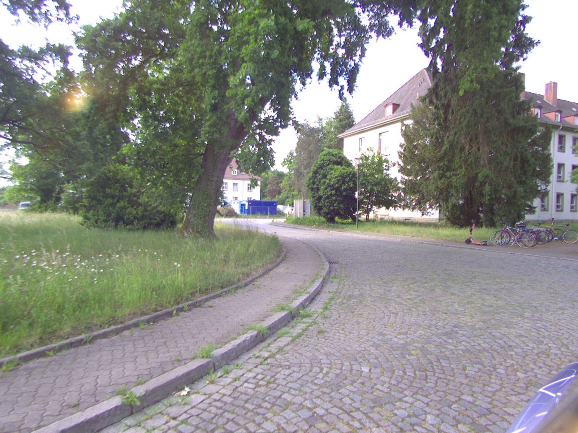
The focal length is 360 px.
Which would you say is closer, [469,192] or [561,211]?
[469,192]

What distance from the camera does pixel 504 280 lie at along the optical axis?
8.22m

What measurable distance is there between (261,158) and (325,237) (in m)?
12.6

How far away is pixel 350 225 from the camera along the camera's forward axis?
2902cm

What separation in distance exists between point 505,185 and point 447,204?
3.31m

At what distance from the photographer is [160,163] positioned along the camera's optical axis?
15.3 m

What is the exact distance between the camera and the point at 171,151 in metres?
15.4

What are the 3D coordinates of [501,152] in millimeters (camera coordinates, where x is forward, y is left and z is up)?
(22630, -12773, 3738)

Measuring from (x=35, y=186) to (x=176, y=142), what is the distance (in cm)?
2963

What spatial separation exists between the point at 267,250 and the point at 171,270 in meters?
4.52

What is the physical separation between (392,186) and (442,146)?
4695 mm

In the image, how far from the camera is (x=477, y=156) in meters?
23.3

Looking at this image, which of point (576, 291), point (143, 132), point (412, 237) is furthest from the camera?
point (412, 237)

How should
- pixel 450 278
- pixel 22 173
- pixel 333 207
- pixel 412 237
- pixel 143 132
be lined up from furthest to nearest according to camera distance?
pixel 22 173, pixel 333 207, pixel 412 237, pixel 143 132, pixel 450 278

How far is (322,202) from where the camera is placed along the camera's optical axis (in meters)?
31.9

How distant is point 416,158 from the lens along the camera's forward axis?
2567cm

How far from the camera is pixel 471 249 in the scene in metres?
15.1

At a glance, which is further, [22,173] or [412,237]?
[22,173]

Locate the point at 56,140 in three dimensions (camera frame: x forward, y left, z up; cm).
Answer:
(1919, 1302, 412)

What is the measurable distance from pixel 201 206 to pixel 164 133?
2934 millimetres

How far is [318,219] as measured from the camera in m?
33.4

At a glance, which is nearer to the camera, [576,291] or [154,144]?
[576,291]

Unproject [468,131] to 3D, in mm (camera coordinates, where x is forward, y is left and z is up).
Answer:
(23535, -11311, 5166)
